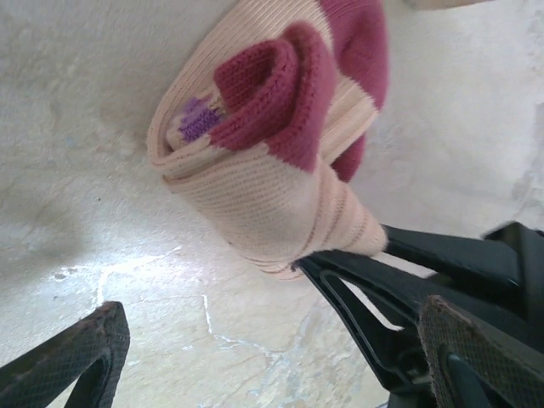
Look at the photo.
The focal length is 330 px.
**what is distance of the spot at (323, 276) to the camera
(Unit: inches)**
The depth is 5.4 inches.

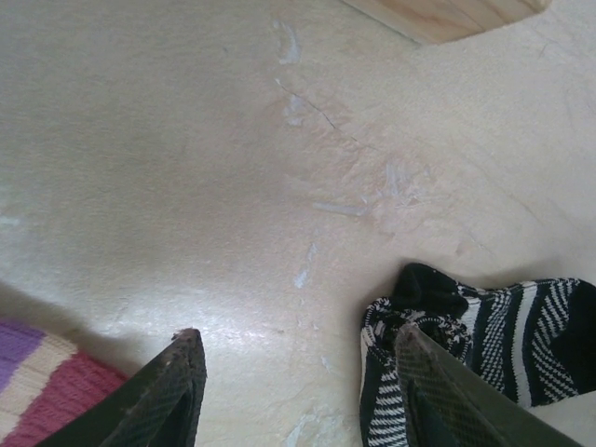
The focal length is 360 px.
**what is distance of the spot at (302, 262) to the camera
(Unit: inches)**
The depth is 5.8 inches.

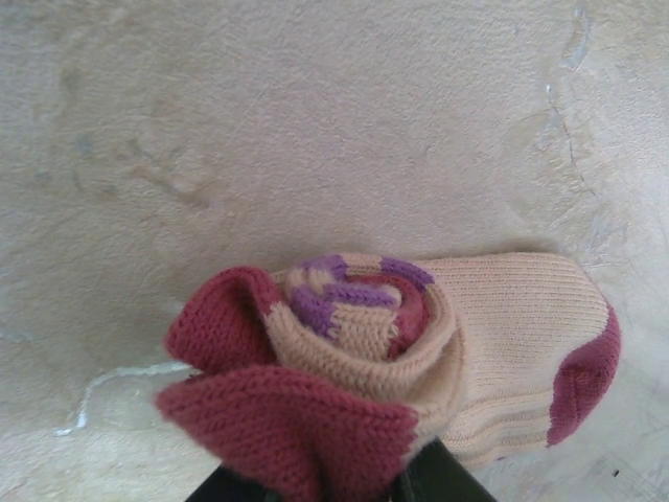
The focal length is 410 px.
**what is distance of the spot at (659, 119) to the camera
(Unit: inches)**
The depth is 5.3 inches.

